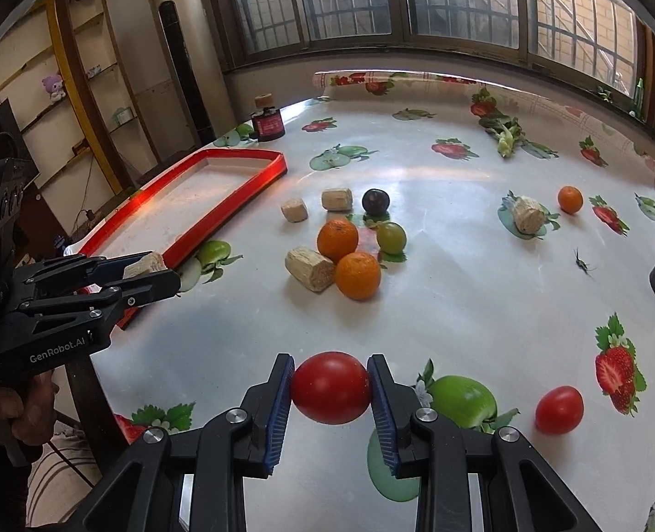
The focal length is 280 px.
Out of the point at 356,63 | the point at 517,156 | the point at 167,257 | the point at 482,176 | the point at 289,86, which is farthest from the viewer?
the point at 289,86

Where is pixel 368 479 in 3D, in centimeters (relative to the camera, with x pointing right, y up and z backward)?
(2.3, -12.0, -12.6)

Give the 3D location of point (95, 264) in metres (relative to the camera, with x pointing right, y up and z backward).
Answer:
(-0.172, 0.005, -0.157)

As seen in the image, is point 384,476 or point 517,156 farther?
point 517,156

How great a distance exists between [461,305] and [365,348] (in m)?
0.082

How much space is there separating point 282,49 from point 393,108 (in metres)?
1.567

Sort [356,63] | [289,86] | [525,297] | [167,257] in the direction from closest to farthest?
[525,297] < [167,257] < [356,63] < [289,86]

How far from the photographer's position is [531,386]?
0.142 m

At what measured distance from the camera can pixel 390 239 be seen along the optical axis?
23.2 centimetres

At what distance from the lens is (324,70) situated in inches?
54.51

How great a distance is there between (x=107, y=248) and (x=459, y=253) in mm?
469

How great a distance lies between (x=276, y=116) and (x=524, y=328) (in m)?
0.509

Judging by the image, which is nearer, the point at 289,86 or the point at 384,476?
the point at 384,476

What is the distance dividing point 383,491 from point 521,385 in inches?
4.47

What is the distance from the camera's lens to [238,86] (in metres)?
1.799

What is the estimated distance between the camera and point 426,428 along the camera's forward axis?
0.065 meters

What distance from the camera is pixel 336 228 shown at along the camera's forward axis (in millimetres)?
225

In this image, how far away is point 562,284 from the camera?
0.624ft

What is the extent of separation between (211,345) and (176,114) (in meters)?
2.318

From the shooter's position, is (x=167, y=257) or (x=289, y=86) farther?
(x=289, y=86)

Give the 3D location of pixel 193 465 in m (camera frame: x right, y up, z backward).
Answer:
(-0.037, -0.053, -0.056)

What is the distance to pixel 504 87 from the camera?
1.386ft

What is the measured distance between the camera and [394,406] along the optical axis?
7.8cm
